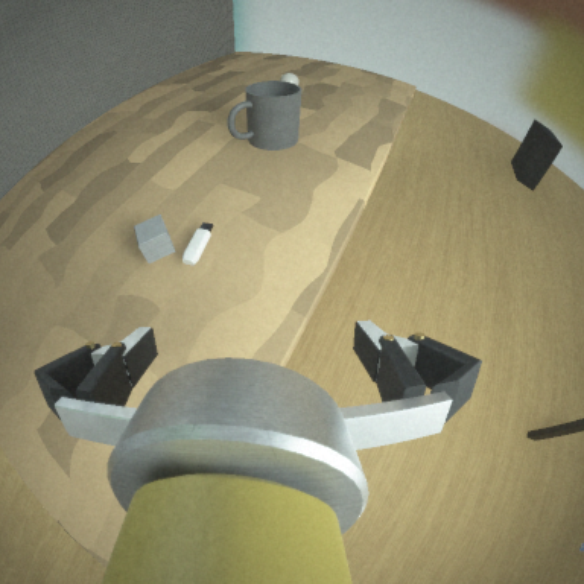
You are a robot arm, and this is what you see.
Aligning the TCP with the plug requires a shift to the left.
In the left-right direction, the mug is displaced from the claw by 1 cm right.
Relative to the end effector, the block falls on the left.
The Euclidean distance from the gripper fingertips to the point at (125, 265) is 20 cm.
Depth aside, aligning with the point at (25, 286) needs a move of 31 cm left and 0 cm up.
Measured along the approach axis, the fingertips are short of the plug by 15 cm.
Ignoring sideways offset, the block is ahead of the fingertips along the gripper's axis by 13 cm.
